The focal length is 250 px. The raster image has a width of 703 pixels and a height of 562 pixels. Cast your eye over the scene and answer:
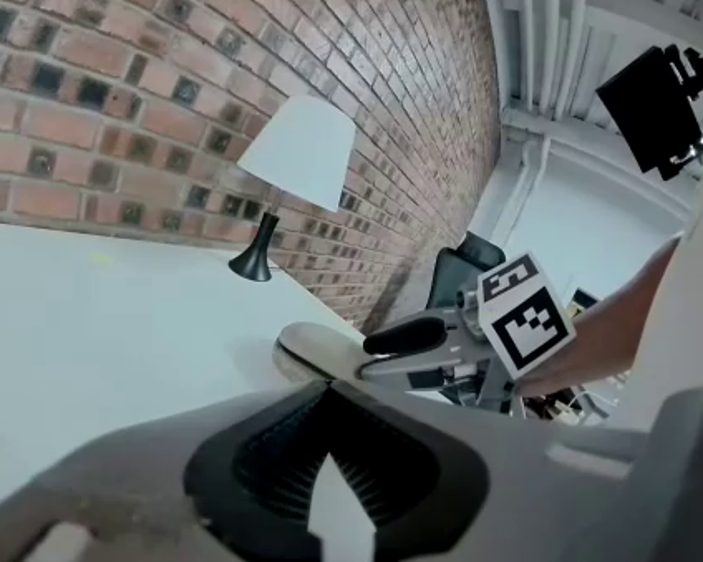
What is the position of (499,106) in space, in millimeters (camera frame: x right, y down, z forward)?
(1359, -1476, 1767)

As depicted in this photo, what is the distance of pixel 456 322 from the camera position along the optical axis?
0.25 meters

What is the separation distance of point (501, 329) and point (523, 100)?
282.9 cm

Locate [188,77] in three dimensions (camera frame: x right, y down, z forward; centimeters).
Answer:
(-26.6, -34.0, 28.2)

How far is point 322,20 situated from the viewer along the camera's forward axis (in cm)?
38.5

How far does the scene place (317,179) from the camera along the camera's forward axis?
1.297ft

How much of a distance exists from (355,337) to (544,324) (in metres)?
0.34

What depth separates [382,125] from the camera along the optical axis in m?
0.74

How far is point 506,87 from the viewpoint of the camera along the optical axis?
5.442 feet

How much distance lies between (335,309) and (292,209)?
622 mm

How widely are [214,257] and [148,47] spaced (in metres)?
0.41

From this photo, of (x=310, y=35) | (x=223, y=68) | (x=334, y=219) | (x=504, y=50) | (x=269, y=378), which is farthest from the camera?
(x=504, y=50)

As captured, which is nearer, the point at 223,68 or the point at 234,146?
the point at 223,68

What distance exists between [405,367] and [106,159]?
508mm

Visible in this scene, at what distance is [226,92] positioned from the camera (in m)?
0.35

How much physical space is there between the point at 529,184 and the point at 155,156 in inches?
121.48

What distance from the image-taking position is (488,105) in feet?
4.91

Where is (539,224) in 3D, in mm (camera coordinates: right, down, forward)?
(2006, -542, 2339)

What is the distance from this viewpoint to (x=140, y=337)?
216 mm

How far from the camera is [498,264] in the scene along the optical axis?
1.43 meters

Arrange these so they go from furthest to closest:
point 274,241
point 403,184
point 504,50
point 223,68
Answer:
point 504,50
point 403,184
point 274,241
point 223,68

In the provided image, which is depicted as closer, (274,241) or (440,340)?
(440,340)

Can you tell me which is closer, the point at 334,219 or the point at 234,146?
the point at 234,146
